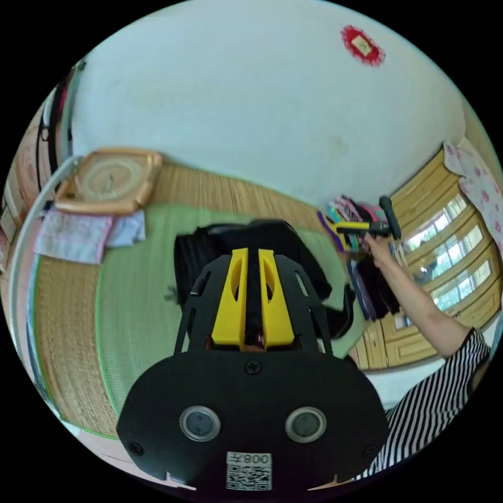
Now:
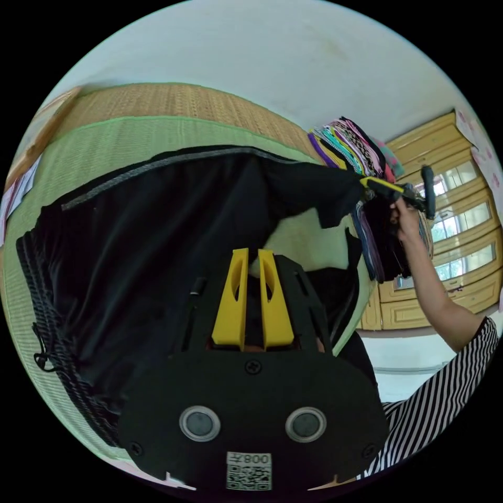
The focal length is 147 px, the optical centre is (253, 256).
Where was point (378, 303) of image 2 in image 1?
[382, 343]
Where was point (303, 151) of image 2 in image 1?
[313, 229]
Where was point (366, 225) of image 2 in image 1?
[359, 278]
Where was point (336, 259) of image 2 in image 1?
[333, 303]
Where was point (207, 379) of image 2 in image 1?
on the gripper
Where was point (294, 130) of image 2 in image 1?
[307, 210]
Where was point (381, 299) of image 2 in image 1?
[385, 340]
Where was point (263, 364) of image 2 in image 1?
on the gripper
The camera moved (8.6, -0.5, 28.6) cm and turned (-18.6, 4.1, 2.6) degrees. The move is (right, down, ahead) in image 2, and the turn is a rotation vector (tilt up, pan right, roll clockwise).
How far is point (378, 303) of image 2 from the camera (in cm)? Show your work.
Match in image 1: (382, 343)
Lens distortion: too large to triangulate
Estimated depth ~ 130.3 cm
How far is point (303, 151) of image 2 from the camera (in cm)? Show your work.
Match in image 1: (313, 229)
Lens distortion: too large to triangulate
Estimated depth ~ 55.3 cm
